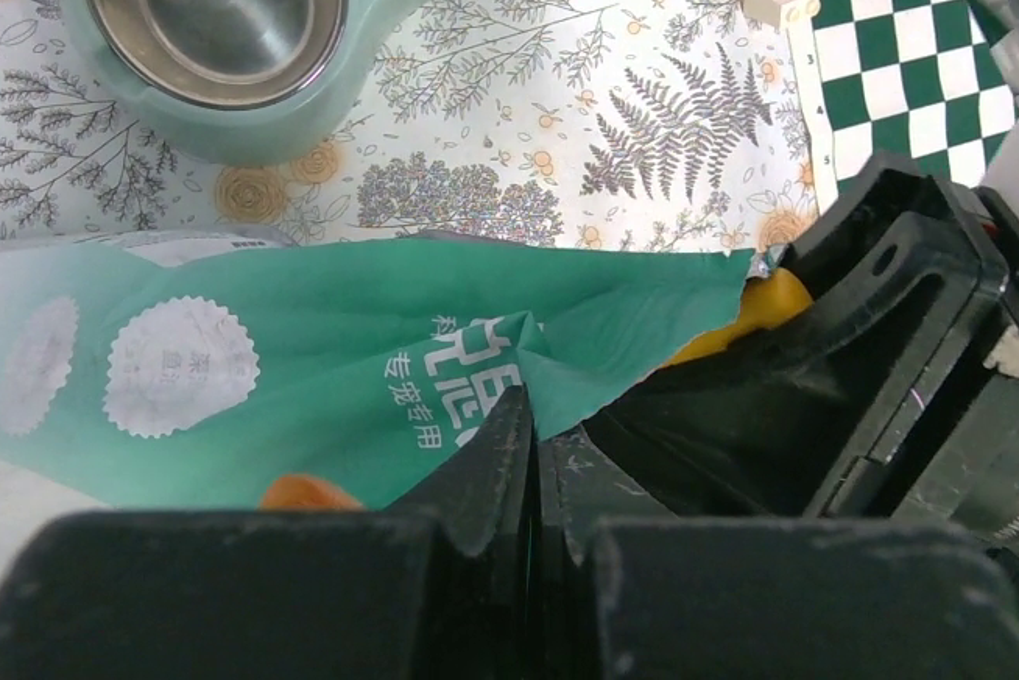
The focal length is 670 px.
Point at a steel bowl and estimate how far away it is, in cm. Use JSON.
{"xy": [217, 2], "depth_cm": 35.4}
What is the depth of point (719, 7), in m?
0.462
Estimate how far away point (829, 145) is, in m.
0.501
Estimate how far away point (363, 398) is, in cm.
17.2
